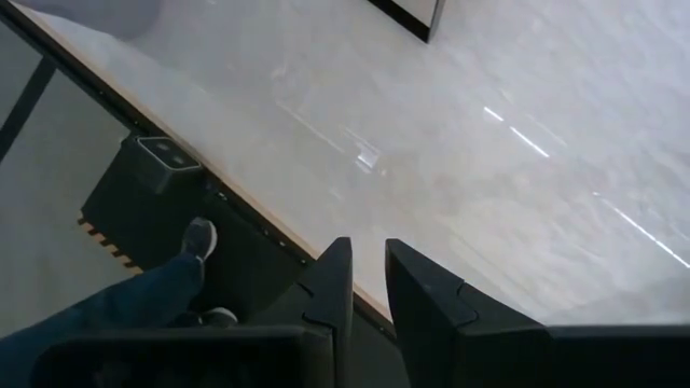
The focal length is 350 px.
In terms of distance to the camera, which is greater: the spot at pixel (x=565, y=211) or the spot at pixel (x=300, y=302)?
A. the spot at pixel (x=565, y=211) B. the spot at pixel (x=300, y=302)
A. the spot at pixel (x=565, y=211)
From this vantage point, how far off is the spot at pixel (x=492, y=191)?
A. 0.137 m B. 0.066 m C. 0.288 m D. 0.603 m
C. 0.288 m
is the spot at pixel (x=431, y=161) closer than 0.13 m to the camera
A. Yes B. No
B. No
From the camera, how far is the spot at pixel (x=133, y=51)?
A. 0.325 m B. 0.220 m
A. 0.325 m
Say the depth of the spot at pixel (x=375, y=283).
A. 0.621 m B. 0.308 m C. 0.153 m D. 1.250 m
B. 0.308 m
